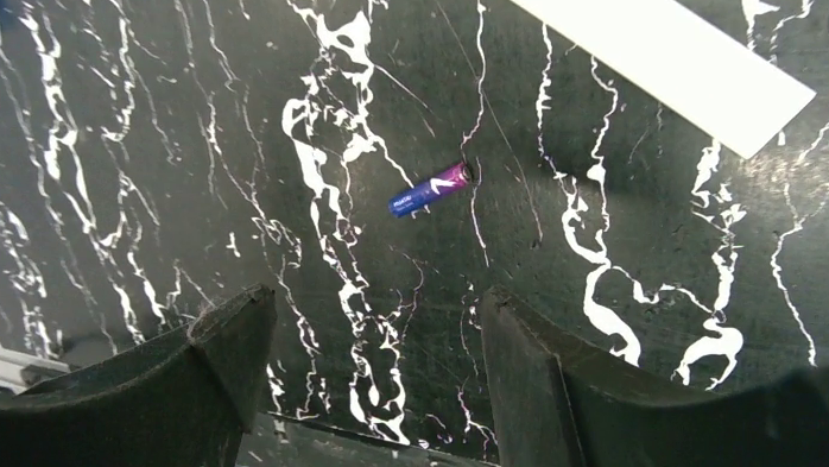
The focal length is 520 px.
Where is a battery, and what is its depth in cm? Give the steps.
Location: (431, 190)
Edges: (389, 211), (467, 172)
Span in the image = √((467 − 389)² + (211 − 172)²) = 87 px
Physical span ≈ 4.3 cm
Distance from the camera = focal length × physical span ÷ span in the image = 520 × 4.3 ÷ 87 = 25.7 cm
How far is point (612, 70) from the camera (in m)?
0.20
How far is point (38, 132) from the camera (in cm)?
35.4
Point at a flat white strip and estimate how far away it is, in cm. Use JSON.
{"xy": [633, 36], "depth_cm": 18.9}
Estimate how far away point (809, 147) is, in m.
0.18
